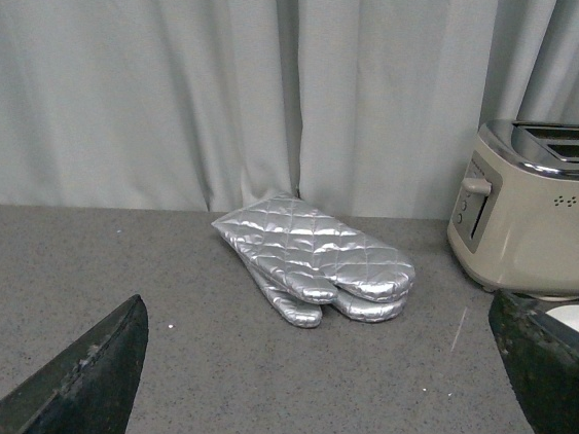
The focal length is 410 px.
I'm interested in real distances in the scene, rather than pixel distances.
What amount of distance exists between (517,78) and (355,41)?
9.19 inches

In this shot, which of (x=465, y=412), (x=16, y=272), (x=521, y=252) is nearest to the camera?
(x=465, y=412)

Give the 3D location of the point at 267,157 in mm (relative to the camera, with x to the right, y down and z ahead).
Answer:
(-34, -91, 641)

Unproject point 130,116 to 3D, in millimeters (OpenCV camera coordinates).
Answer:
(-239, -150, 609)

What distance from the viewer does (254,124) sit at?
609mm

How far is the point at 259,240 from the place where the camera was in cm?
56.6

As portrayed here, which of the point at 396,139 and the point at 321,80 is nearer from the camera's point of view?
the point at 321,80

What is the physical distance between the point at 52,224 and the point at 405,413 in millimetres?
572

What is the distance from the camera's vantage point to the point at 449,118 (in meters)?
0.607

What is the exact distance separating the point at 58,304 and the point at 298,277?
0.295 metres

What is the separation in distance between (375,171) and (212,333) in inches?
14.41

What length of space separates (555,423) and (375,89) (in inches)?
22.32

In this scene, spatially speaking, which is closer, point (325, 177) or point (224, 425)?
point (224, 425)

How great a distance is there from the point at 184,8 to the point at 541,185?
1.578 feet

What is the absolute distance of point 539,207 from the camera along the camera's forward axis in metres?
0.463

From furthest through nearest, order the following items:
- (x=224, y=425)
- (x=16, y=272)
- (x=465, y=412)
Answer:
1. (x=16, y=272)
2. (x=465, y=412)
3. (x=224, y=425)

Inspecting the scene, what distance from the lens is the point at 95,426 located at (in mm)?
72

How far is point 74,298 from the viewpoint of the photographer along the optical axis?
49.7 centimetres

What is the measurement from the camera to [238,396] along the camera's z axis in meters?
0.392

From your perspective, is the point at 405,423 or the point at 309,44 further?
the point at 309,44

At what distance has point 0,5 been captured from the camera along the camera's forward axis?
52.9 cm

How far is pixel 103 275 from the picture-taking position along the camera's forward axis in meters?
0.538

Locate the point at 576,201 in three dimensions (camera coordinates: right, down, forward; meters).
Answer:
(0.309, -0.017, 0.450)
